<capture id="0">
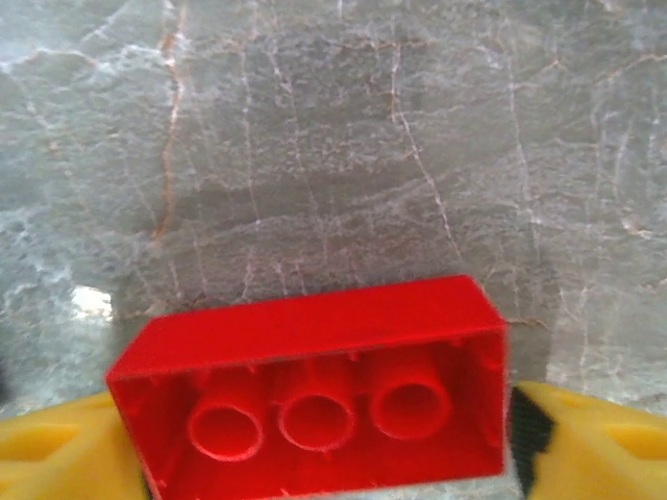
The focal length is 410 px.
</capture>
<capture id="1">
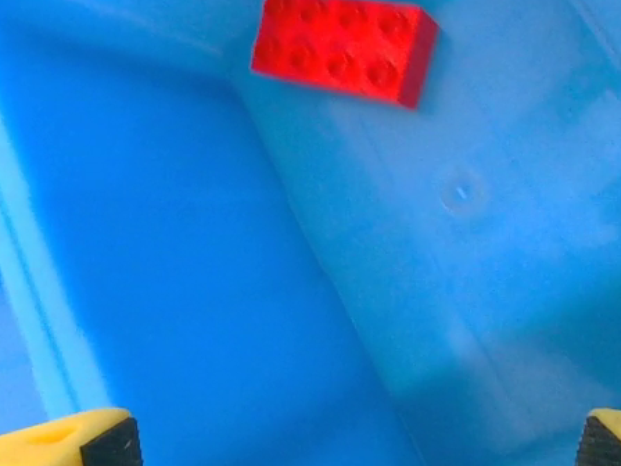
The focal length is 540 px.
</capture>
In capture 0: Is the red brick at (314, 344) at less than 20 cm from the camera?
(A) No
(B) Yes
(B) Yes
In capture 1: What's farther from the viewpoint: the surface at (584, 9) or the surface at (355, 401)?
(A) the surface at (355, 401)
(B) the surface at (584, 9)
(A) the surface at (355, 401)
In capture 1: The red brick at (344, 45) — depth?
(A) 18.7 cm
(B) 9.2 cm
(A) 18.7 cm
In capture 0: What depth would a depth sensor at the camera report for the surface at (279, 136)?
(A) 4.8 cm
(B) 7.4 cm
(B) 7.4 cm
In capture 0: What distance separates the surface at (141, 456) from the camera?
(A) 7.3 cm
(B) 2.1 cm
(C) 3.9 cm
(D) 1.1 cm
(A) 7.3 cm
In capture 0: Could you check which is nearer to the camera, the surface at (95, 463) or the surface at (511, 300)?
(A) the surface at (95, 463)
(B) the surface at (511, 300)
(A) the surface at (95, 463)
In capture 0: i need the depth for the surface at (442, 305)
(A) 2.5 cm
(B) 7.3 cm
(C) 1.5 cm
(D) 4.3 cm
(B) 7.3 cm
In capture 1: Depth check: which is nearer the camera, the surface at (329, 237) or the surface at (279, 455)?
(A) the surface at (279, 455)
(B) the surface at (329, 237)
(A) the surface at (279, 455)
